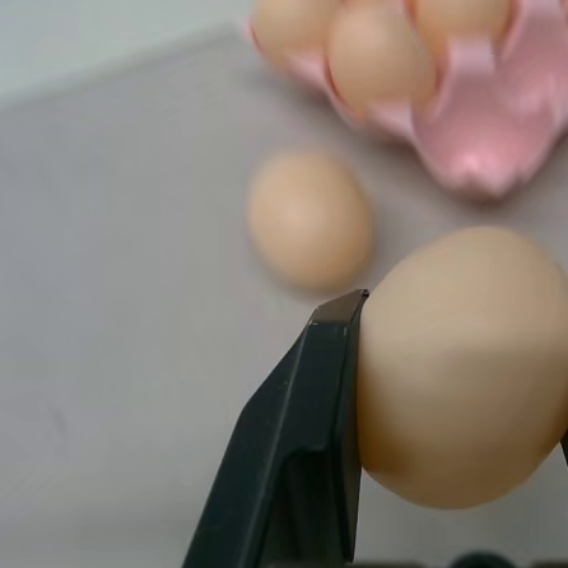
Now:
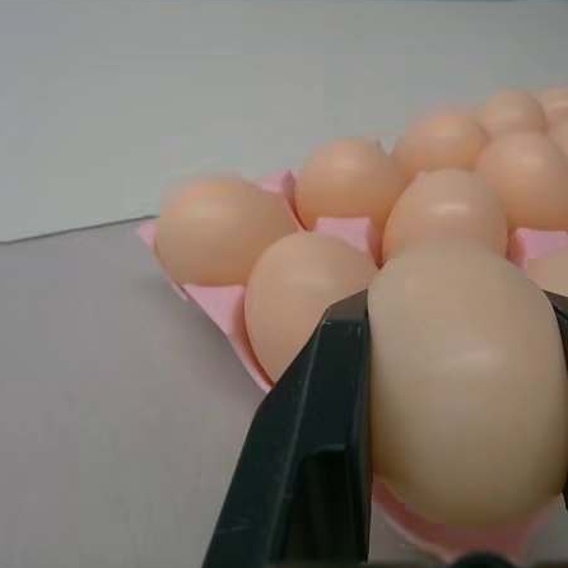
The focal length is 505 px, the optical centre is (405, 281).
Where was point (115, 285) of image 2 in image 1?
[218, 70]
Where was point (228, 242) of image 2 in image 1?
[305, 15]
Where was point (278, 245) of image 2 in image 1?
[345, 8]
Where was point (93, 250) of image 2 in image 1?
[191, 47]
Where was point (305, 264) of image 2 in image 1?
[366, 19]
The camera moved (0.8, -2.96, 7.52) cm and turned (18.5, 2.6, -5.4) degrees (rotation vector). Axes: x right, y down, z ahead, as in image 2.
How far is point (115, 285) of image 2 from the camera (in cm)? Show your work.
Same point in image 1: (218, 70)
Lens distortion: small
Corrected for the turn = (218, 70) rotated by (-18.5, -2.6, 5.4) degrees = (220, 226)
Parallax in x = 220 − 115 = 105 px
Pixels from centre = 220 − 405 = -185 px
Depth = (focal length × move right − pixels from centre × move ahead) ÷ parallax = (505 × 0.8 − (-185) × 7.52) ÷ 105 = (404 − (-1391.2)) ÷ 105 = 1795.2 ÷ 105 = 17.1 cm
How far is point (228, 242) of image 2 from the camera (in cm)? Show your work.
Same point in image 1: (305, 15)
Lens distortion: small
Corrected for the turn = (305, 15) rotated by (-18.5, -2.6, 5.4) degrees = (309, 189)
Parallax in x = 309 − 228 = 81 px
Pixels from centre = 309 − 405 = -96 px
Depth = (focal length × move right − pixels from centre × move ahead) ÷ parallax = (505 × 0.8 − (-96) × 7.52) ÷ 81 = (404 − (-721.92)) ÷ 81 = 1125.92 ÷ 81 = 13.9 cm
